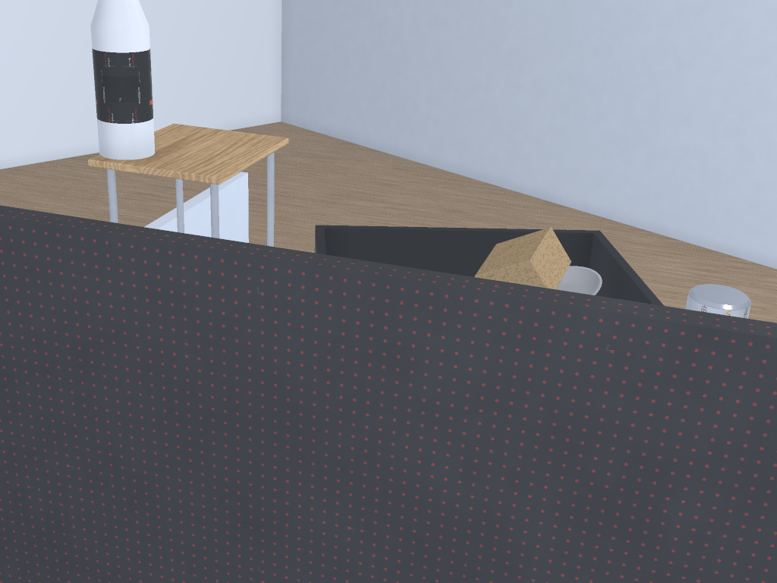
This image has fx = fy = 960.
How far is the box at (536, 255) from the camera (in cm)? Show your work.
Actual span ≈ 9.6 cm
Edge pixels: (493, 249), (569, 260)
Span in pixels = √((569 − 493)² + (260 − 249)²) = 77 px
Depth = focal length × actual span ÷ span in pixels = 960 × 9.6 ÷ 77 = 119.7 cm
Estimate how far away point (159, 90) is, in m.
4.689
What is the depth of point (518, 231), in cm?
132.9
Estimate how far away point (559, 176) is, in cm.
412.0
